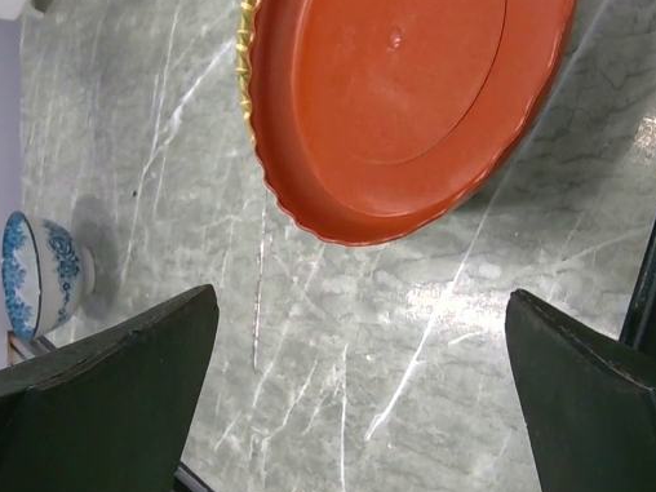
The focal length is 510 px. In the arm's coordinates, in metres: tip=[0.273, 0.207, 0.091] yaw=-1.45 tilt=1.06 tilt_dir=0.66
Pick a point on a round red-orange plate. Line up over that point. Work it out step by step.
Round red-orange plate: pixel (404, 53)
Spot straight below the gripper: (496, 277)
Error right in the image ≈ -0.029 m
Error up in the image ≈ 0.092 m
Image right, in the arm's axes = (cos(yaw), sin(yaw)) = (cos(-1.45), sin(-1.45)) = (0.121, -0.993)
Image up, in the arm's axes = (-sin(yaw), cos(yaw)) = (0.993, 0.121)
Move = error right × image right + error up × image up = -0.029 × (0.121, -0.993) + 0.092 × (0.993, 0.121) = (0.088, 0.040) m
New position = tip + move = (0.273, 0.207) + (0.088, 0.040) = (0.361, 0.247) m
Length of the move = √(0.088² + 0.040²) = 0.097 m
Lined up to begin with (within 0.02 m)? 0.097 ≥ 0.02, so no
